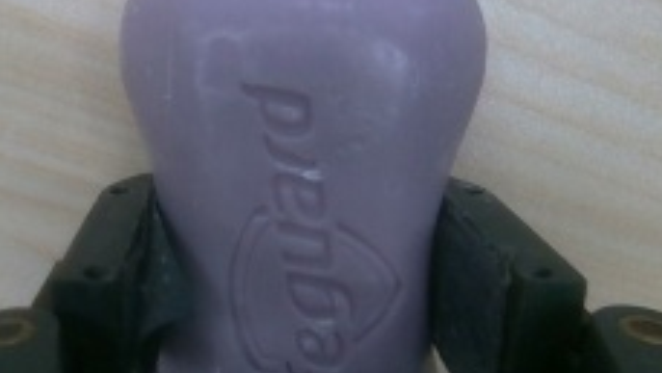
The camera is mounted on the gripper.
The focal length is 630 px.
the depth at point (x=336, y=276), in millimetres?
78 mm, roughly.
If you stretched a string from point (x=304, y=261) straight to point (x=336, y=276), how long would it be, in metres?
I'd say 0.004 m.
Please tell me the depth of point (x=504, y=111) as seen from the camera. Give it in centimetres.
I'd say 11.5 cm.
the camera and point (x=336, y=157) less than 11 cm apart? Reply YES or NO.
YES
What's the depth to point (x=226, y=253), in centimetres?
Somewhere near 7.7 cm.
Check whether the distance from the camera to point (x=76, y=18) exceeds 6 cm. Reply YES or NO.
YES
